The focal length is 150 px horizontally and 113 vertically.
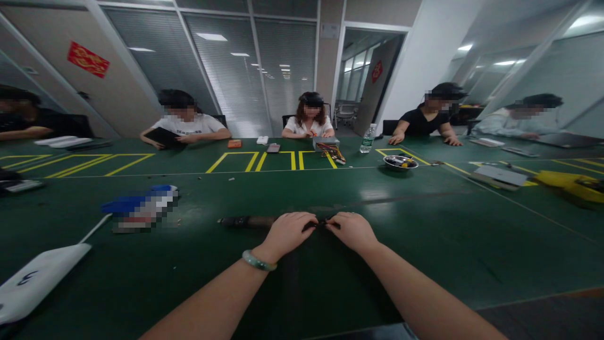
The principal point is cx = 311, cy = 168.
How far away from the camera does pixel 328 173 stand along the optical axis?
70.1 cm

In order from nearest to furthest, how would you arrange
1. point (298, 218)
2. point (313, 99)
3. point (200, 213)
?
point (298, 218) < point (200, 213) < point (313, 99)

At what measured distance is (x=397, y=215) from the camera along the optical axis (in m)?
0.45

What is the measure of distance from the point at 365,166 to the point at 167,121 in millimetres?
1566

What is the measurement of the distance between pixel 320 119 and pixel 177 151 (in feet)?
3.61

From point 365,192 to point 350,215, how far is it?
0.23 metres

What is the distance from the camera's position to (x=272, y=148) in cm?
95.8

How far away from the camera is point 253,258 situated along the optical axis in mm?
282

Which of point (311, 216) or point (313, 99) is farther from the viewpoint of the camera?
point (313, 99)

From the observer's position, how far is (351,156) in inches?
35.47

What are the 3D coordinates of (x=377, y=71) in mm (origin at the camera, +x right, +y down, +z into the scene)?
(1145, -2262, 2552)

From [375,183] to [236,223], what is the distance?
543 mm

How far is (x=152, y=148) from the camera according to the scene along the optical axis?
934 millimetres

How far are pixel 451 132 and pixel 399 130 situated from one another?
0.45 meters

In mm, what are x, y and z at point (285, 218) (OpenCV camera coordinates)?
(-68, 166, 369)

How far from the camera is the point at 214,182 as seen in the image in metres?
0.60

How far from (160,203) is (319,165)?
62.2 cm

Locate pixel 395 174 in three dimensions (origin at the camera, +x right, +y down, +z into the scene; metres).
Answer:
(0.408, 0.039, 0.715)

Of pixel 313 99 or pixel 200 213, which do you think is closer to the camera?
pixel 200 213

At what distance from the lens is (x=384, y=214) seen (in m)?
0.46

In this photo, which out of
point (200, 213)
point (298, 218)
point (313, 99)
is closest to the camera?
point (298, 218)

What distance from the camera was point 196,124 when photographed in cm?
120.9
